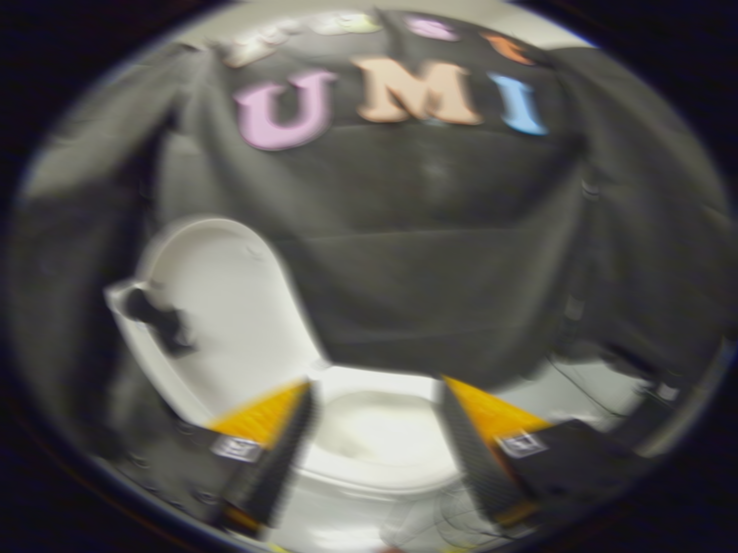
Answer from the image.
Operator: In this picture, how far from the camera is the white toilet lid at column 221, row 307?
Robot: 0.401 metres
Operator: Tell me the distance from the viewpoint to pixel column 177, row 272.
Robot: 0.314 metres
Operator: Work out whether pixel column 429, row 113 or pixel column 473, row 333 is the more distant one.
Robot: Pixel column 473, row 333
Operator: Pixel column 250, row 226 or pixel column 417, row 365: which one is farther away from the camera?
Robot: Pixel column 417, row 365
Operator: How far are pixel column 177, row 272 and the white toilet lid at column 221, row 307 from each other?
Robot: 0.118 metres
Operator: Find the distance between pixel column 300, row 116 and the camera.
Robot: 0.570 metres
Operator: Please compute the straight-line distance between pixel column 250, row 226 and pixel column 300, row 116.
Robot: 0.408 metres
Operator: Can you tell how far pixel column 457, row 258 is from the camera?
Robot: 0.733 metres
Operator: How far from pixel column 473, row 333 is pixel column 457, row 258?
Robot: 0.309 metres
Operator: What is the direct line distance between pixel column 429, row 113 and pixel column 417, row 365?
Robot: 0.937 metres
